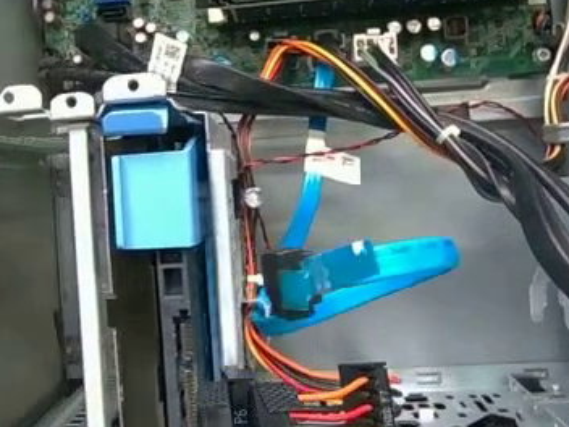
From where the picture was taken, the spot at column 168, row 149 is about 18.1 cm away.
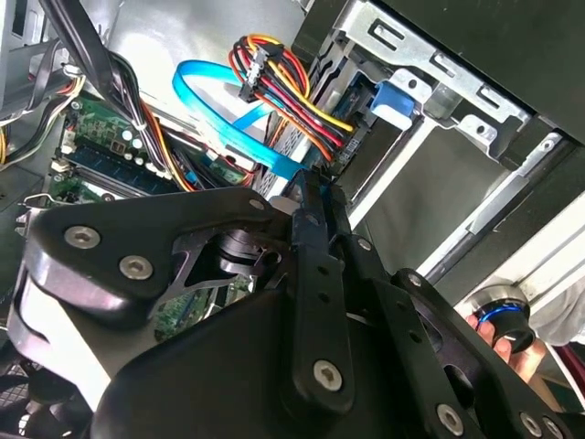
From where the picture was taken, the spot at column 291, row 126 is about 21.3 cm away.
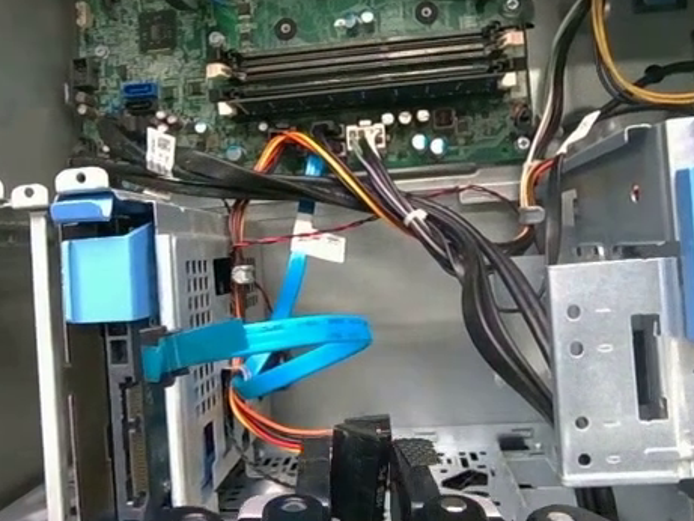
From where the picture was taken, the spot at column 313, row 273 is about 33.6 cm away.
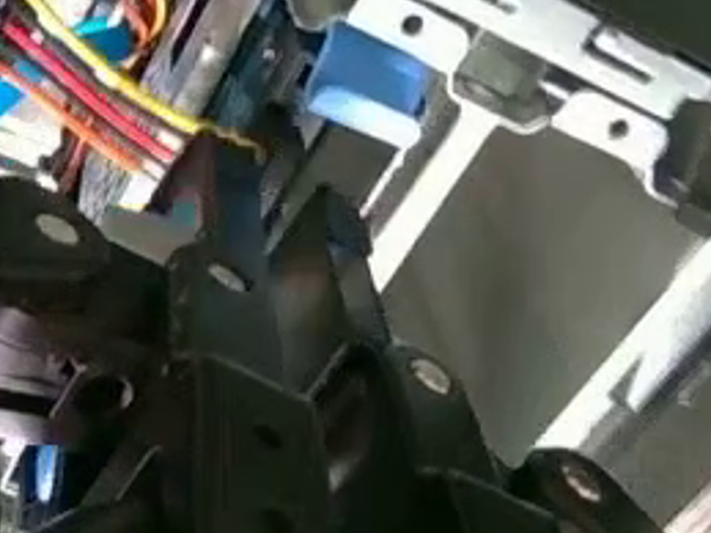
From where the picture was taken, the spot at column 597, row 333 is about 22.2 cm away.
